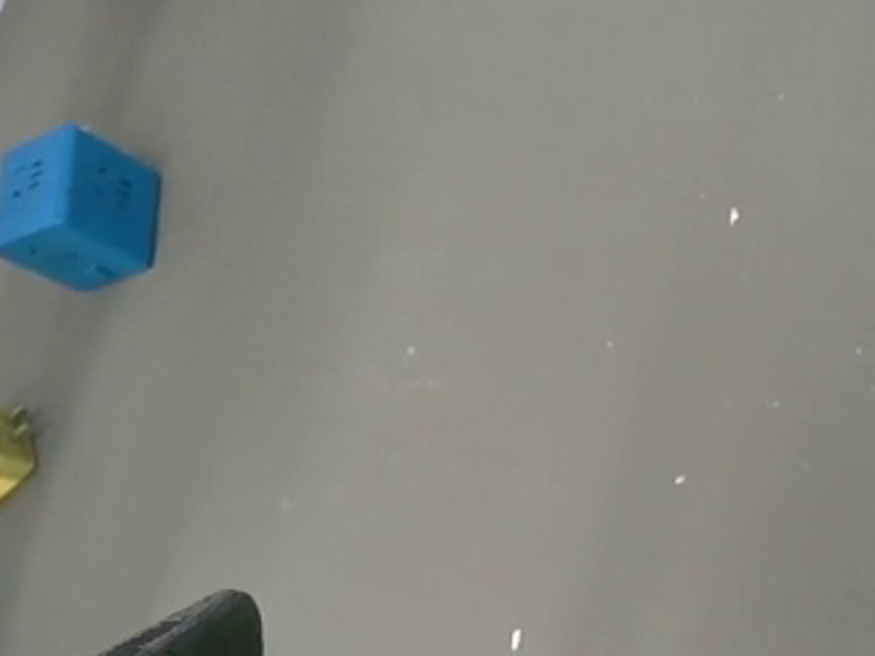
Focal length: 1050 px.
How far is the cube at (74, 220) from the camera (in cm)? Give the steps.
True size ≈ 8.5 cm
Edges: (68, 285), (84, 129)
Size in pixels = √((84 − 68)² + (285 − 129)²) = 157 px
Depth = focal length × true size ÷ size in pixels = 1050 × 8.5 ÷ 157 = 56.8 cm
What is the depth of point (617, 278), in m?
0.43
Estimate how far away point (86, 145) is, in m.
0.54
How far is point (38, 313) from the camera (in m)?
0.60
